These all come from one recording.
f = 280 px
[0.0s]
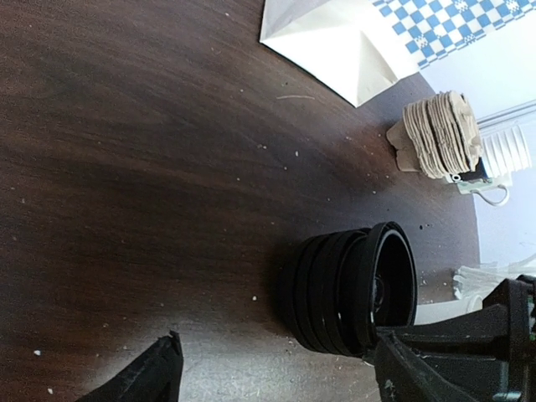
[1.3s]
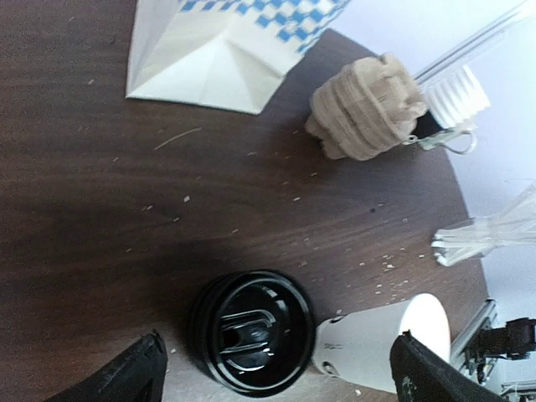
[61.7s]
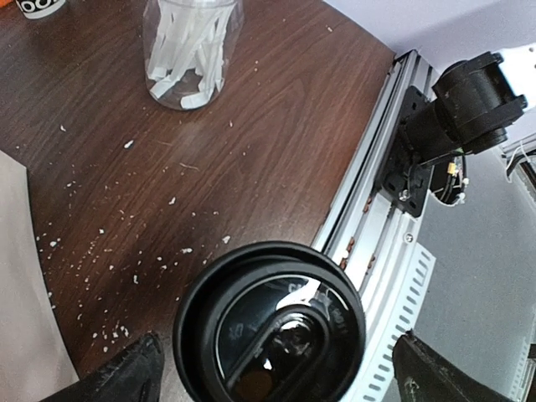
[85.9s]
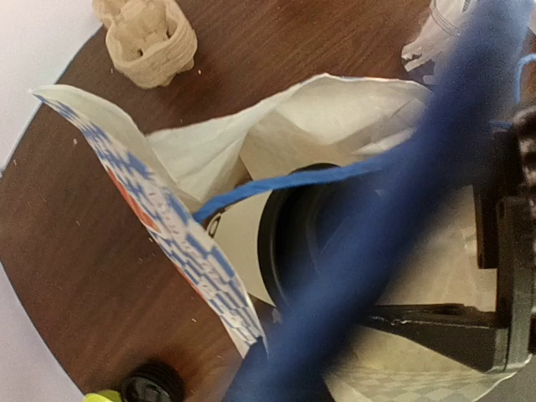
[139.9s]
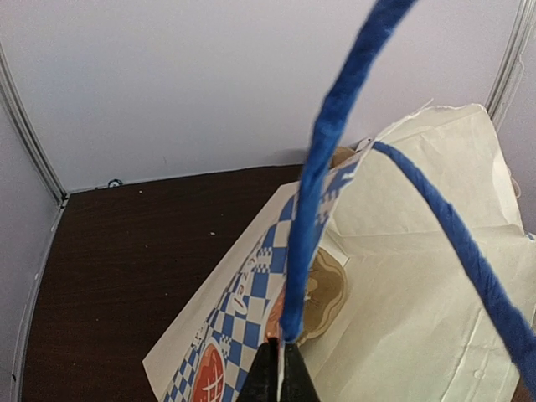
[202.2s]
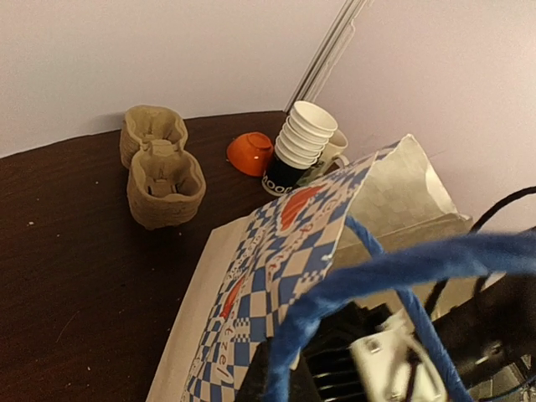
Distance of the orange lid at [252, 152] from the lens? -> approx. 586 mm
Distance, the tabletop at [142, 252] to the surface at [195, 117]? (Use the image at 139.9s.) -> approx. 288 mm
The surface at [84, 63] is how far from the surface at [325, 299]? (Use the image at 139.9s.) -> approx. 572 mm
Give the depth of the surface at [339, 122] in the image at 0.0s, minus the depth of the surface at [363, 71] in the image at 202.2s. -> -420 mm
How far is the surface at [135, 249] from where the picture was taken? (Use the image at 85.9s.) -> approx. 369 mm
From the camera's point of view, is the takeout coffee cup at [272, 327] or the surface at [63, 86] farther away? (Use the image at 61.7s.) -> the surface at [63, 86]
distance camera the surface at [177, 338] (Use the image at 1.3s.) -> approx. 191 mm
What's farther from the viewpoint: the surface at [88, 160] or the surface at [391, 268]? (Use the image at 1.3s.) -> the surface at [391, 268]
